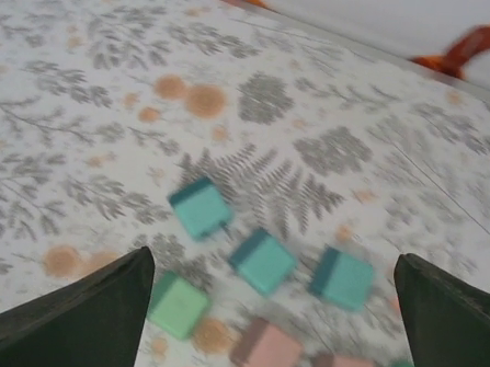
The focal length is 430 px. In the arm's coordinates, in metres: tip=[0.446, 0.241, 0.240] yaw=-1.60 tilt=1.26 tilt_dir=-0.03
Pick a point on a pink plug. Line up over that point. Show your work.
Pink plug: pixel (271, 351)
Going straight down, the gripper lands at: (270, 330)
Offset right in the image ≈ 0.001 m
Offset up in the image ≈ -0.015 m
Image right, in the arm's axes = (cos(yaw), sin(yaw)) = (cos(-1.60), sin(-1.60)) = (-0.029, -1.000)
Image up, in the arm's axes = (-sin(yaw), cos(yaw)) = (1.000, -0.029)
Move = offset right × image right + offset up × image up = 0.001 × (-0.029, -1.000) + (-0.015) × (1.000, -0.029) = (-0.015, -0.001) m
Goal = tip + move = (0.446, 0.241) + (-0.015, -0.001) = (0.431, 0.240) m
Distance to move = √((-0.015)² + (-0.001)²) = 0.015 m
Lined up before the move (within 0.02 m)? 0.015 < 0.02, so yes
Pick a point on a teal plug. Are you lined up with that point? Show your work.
Teal plug: pixel (262, 262)
Going straight down, the gripper lands at: (270, 330)
Offset right in the image ≈ -0.008 m
Offset up in the image ≈ 0.055 m
Image right, in the arm's axes = (cos(yaw), sin(yaw)) = (cos(-1.60), sin(-1.60)) = (-0.029, -1.000)
Image up, in the arm's axes = (-sin(yaw), cos(yaw)) = (1.000, -0.029)
Move = offset right × image right + offset up × image up = -0.008 × (-0.029, -1.000) + 0.055 × (1.000, -0.029) = (0.055, 0.006) m
Goal = tip + move = (0.446, 0.241) + (0.055, 0.006) = (0.501, 0.247) m
Distance to move = √(0.055² + 0.006²) = 0.055 m
Lined up (within 0.02 m)? 0.055 ≥ 0.02, so no
